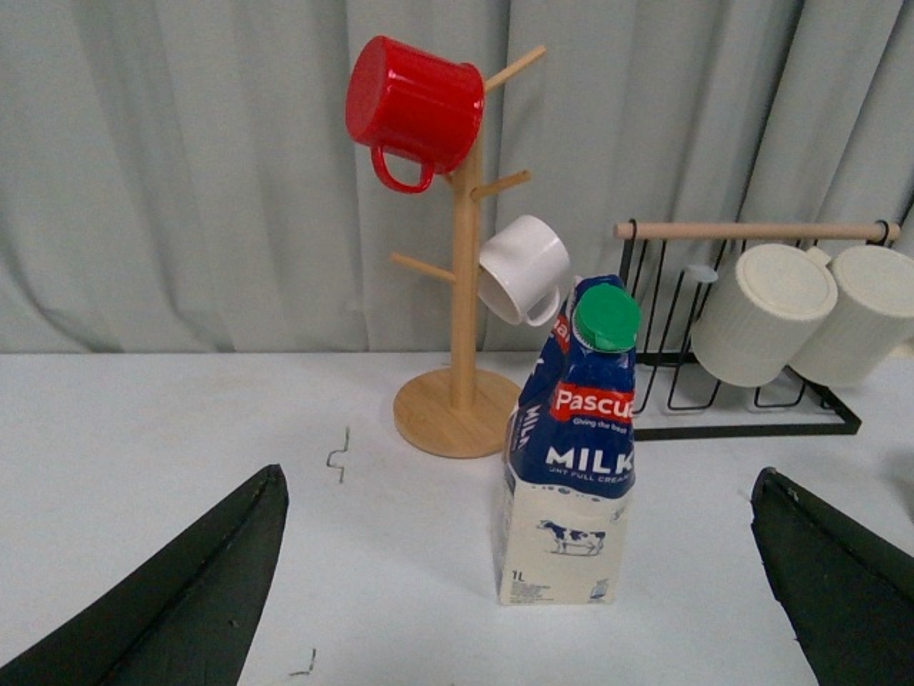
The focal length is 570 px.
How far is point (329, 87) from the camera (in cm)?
45.3
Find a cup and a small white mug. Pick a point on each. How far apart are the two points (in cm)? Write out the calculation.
Cup: at (414, 103), depth ≈ 34.4 cm
Small white mug: at (776, 296), depth ≈ 41.1 cm
Gap across the image ≈ 27.9 cm
Depth gap = 41.1 − 34.4 = 6.7 cm
Distance = √(gap across the image² + depth gap²) = √(27.9² + 6.7²) = 28.7 cm
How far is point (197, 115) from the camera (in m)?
0.45
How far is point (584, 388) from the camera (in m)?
0.27
